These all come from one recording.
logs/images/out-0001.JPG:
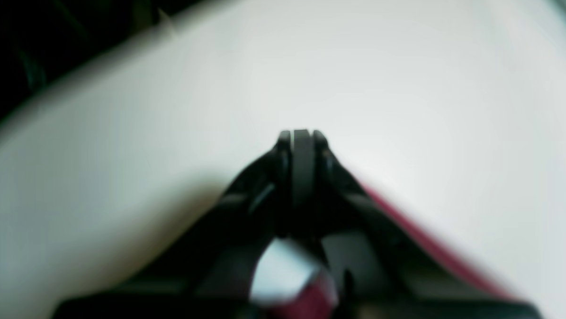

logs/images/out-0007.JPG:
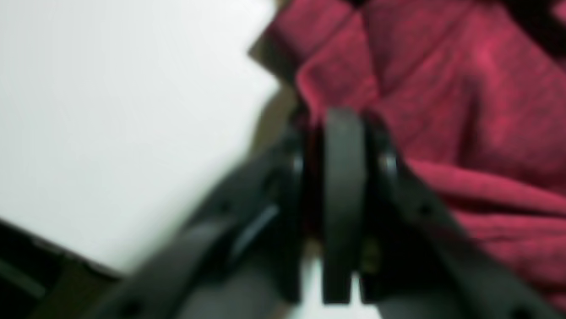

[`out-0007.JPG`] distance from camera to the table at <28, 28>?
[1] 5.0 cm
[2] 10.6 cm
[2]
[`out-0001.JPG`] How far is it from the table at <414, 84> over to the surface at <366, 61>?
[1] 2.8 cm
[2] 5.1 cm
[2]
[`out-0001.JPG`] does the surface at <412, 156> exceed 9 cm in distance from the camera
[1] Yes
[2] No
[1]
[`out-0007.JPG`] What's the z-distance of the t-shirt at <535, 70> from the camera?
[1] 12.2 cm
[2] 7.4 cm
[1]
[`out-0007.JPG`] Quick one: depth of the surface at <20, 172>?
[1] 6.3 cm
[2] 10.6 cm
[2]
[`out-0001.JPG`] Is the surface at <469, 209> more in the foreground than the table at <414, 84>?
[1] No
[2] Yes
[2]
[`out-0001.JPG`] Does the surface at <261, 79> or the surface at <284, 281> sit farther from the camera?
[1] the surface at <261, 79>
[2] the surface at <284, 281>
[1]
